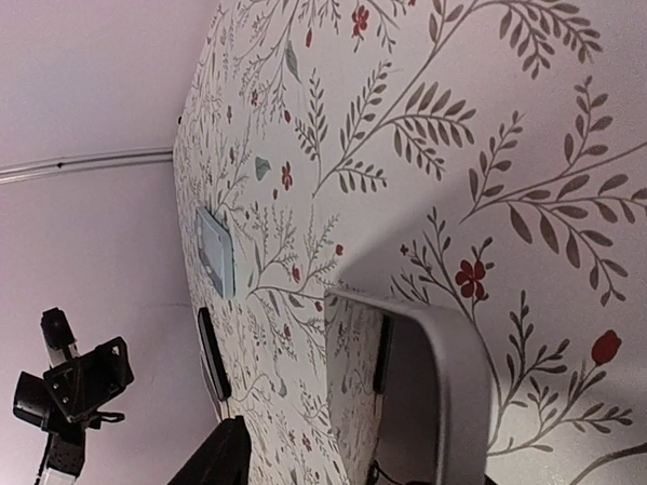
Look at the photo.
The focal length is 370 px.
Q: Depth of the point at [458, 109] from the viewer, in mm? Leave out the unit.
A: 103
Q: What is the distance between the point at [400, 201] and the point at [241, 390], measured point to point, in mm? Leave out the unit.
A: 389
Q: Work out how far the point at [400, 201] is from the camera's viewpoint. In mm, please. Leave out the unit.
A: 134
